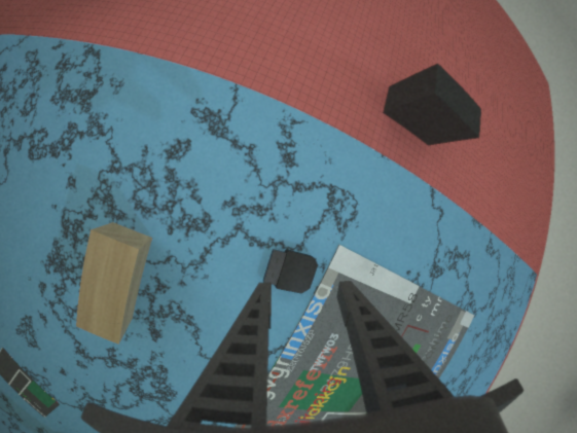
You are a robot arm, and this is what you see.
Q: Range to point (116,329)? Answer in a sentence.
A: The picture puts point (116,329) at a depth of 12.2 cm.
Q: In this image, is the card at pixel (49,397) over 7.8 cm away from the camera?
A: Yes.
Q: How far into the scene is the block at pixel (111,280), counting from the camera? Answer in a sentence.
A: The z-distance from the camera to the block at pixel (111,280) is 12.0 cm.
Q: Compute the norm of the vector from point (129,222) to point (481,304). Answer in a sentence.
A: Measured point to point, point (129,222) and point (481,304) are 46.4 cm apart.
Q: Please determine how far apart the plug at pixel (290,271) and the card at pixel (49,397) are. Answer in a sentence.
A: The straight-line distance between the plug at pixel (290,271) and the card at pixel (49,397) is 29.2 cm.
